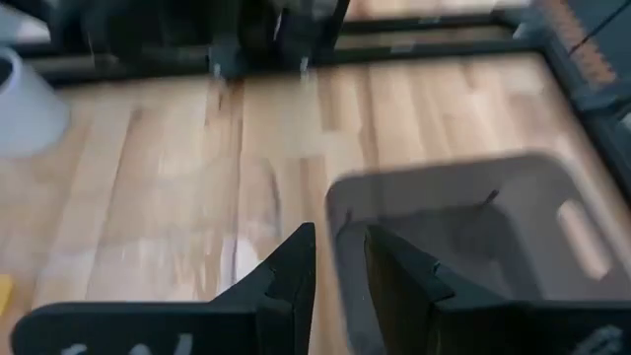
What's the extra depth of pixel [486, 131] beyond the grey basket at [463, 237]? roughly 0.056 m
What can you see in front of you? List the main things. Gripper fingers, wooden tabletop, grey bin, white rounded object, black frame bars
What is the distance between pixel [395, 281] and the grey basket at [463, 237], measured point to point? roughly 0.259 m
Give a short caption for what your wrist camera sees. Gripper above a wooden tabletop with a grey bin
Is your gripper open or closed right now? Your gripper is partly open, with a gap between its two fingers.
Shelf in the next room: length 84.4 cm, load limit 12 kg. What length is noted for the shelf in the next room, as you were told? 84.4 cm
